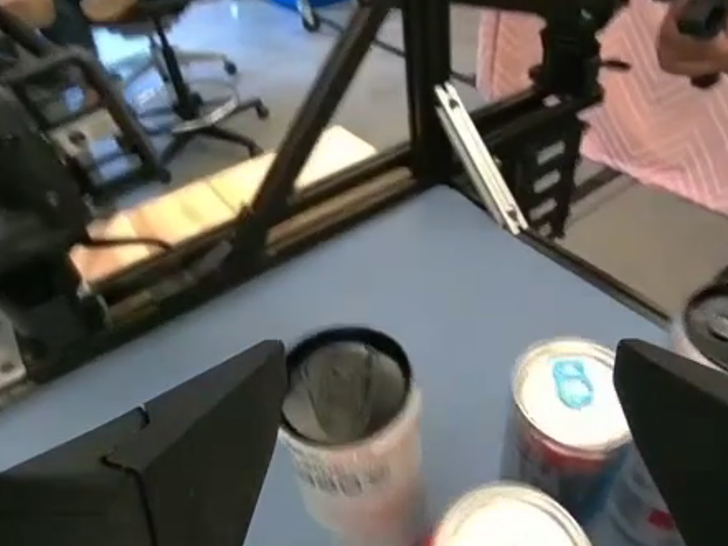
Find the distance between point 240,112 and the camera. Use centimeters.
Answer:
Estimated at 242.9 centimeters.
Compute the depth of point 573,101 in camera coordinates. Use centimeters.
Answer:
About 64.3 centimeters from the camera.
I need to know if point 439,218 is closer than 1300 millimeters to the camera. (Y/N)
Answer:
Y
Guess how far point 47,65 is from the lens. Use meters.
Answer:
About 0.302 meters from the camera.
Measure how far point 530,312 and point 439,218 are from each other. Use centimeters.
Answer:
They're about 13.9 centimeters apart.
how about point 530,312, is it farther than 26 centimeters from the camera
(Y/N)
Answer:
Y
